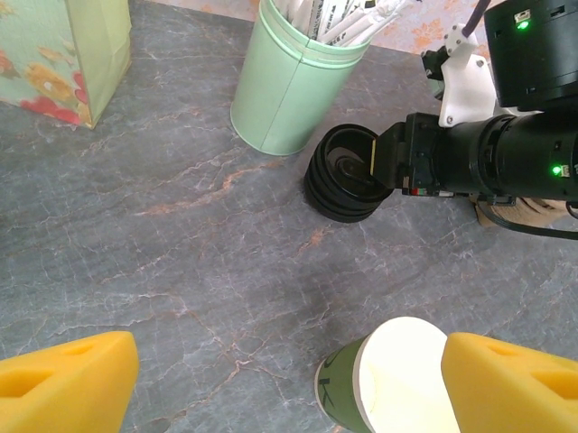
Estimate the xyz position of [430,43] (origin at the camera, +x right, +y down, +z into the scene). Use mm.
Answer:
(252, -300, 608)

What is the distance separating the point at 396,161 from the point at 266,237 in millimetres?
149

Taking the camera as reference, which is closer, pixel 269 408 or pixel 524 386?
pixel 524 386

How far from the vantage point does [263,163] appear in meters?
0.409

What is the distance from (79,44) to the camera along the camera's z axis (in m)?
0.279

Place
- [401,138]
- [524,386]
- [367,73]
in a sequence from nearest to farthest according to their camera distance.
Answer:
[524,386] < [401,138] < [367,73]

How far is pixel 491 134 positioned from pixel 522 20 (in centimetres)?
7.6

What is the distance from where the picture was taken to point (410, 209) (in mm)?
451

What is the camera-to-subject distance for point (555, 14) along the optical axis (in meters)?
0.183

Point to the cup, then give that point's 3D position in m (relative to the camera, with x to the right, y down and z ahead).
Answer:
(397, 384), at (0.076, 0.113, 0.237)

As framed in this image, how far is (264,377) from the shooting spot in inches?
12.20

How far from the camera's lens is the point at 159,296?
1.023ft

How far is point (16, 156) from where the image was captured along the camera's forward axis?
12.79 inches

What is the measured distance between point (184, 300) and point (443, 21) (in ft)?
1.917

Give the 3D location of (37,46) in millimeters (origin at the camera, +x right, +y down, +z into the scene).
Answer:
(-198, -137, 282)

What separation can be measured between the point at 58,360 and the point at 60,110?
34.4 centimetres

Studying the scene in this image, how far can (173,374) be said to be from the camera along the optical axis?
28.9cm

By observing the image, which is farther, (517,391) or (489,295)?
(489,295)
